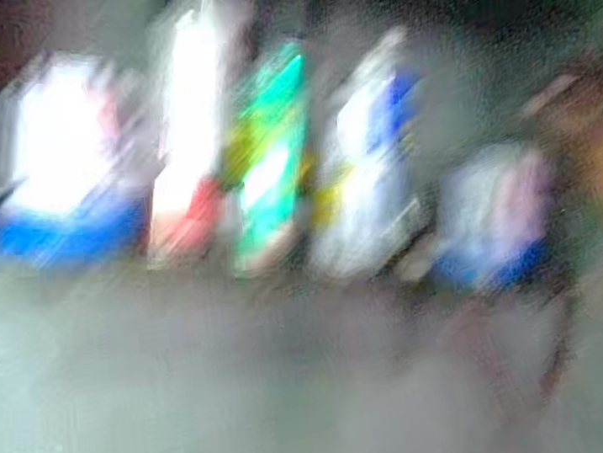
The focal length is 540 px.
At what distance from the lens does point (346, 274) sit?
46.0cm

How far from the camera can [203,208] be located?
0.436 metres

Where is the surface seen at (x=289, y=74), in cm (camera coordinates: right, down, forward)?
(-0.9, -12.2, 43.5)

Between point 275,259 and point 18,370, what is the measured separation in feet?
0.819

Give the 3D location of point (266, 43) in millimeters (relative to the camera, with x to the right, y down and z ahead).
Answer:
(-29, -149, 444)

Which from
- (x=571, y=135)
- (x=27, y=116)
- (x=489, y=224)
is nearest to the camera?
(x=27, y=116)

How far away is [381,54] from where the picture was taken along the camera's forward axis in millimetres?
454

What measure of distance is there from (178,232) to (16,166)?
0.131m

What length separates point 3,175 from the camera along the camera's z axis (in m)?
0.338

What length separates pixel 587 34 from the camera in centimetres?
38.5

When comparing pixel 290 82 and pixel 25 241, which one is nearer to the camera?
pixel 25 241

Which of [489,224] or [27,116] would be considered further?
[489,224]

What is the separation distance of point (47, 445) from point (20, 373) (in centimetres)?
7.4

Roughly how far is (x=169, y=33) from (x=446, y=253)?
0.309 metres

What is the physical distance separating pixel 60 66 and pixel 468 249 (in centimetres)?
35.5

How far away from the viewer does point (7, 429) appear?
19.61 inches

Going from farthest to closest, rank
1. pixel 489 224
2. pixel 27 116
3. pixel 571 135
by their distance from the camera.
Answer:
pixel 489 224
pixel 571 135
pixel 27 116

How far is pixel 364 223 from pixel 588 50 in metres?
0.212

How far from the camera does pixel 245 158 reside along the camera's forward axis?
0.432 meters

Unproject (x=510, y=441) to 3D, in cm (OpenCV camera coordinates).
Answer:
(26.0, 26.8, 65.6)

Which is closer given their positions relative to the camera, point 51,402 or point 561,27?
point 561,27

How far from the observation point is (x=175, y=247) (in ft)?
1.434

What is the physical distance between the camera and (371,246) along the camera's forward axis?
0.465 m
